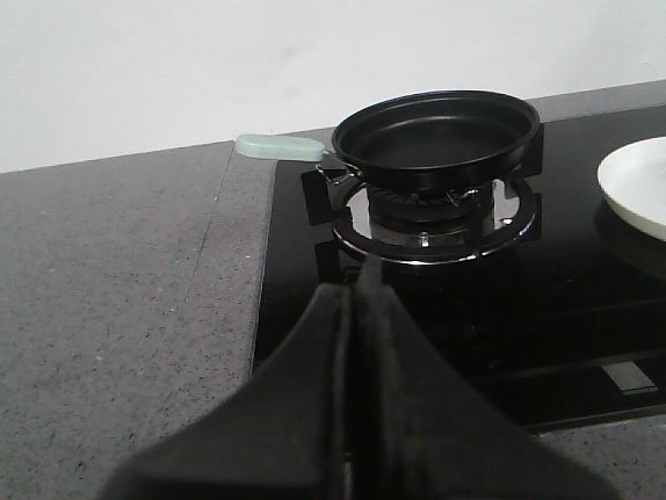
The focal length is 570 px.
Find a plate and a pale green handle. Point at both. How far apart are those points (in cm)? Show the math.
Plate: at (654, 180), depth ≈ 50.5 cm
Pale green handle: at (270, 146), depth ≈ 40.2 cm
Offset in the image plane ≈ 32.3 cm
Depth offset = 50.5 - 40.2 = 10.3 cm
Total distance = sqrt(offset in the image plane^2 + depth offset^2) = sqrt(32.3^2 + 10.3^2) = 33.9 cm
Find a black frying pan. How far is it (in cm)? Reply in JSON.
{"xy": [427, 143], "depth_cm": 51.7}
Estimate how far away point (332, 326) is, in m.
0.093
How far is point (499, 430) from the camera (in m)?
0.064
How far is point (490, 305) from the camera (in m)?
0.387
